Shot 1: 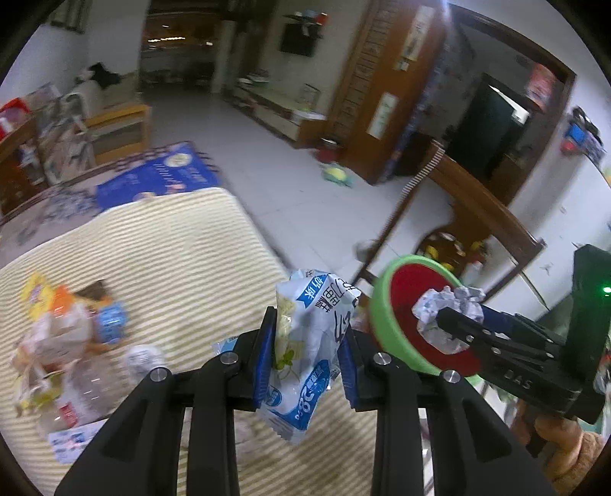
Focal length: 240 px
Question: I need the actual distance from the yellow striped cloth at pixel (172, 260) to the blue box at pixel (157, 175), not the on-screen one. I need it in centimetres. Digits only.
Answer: 23.9

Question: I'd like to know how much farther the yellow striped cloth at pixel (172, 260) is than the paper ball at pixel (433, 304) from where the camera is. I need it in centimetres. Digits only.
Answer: 13.4

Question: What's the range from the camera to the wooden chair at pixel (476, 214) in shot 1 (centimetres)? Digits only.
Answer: 46.9

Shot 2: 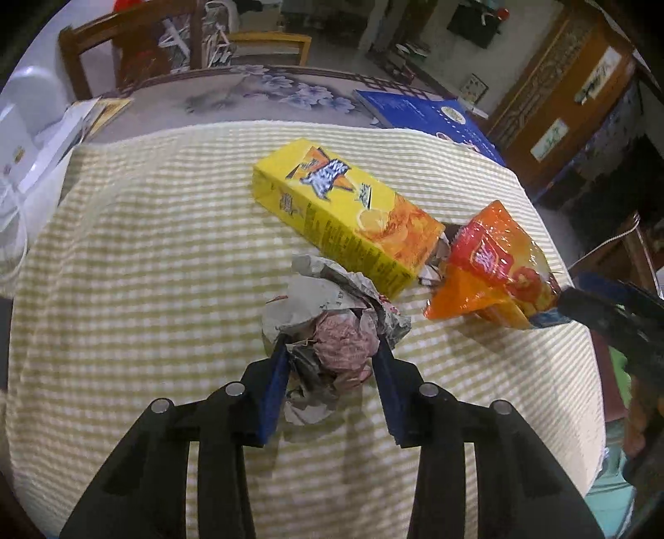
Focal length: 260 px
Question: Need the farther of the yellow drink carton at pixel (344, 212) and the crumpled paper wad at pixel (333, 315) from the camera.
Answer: yellow drink carton

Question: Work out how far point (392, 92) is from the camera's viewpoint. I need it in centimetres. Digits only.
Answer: 38.1

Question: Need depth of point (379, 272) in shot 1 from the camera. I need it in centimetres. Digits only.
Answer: 147.4

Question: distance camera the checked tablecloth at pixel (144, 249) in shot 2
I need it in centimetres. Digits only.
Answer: 14.4

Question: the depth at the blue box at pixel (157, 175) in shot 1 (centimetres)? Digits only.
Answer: 40.7

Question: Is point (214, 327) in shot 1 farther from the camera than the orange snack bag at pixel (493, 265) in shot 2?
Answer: Yes

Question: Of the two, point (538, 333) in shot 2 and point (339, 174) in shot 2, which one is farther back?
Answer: point (538, 333) in shot 2

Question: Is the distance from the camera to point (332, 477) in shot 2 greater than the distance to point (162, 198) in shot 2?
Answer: No

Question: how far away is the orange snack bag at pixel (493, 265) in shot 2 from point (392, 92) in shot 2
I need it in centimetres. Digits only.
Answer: 41.6

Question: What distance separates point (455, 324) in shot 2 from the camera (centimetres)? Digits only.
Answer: 18.2

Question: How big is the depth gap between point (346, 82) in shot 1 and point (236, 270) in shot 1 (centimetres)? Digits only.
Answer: 154.0

